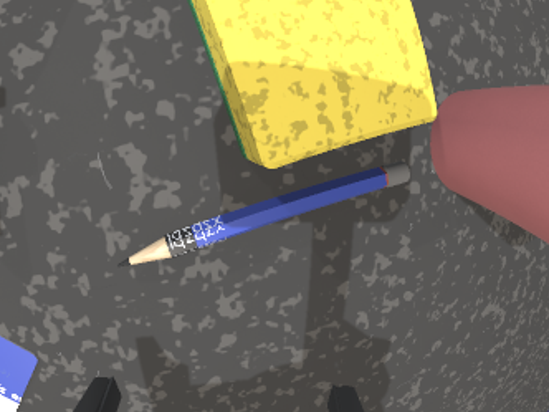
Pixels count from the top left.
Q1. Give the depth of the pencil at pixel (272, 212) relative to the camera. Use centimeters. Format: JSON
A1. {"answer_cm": 11.2}

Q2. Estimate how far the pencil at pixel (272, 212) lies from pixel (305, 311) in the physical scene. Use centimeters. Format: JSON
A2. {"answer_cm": 4.8}

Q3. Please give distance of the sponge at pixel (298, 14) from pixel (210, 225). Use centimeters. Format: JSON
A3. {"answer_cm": 6.7}

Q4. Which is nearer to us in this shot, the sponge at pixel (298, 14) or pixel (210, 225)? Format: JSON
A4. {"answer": "sponge at pixel (298, 14)"}

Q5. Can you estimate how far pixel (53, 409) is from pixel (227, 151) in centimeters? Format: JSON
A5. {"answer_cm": 12.9}

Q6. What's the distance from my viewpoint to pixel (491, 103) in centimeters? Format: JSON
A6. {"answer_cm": 10.3}

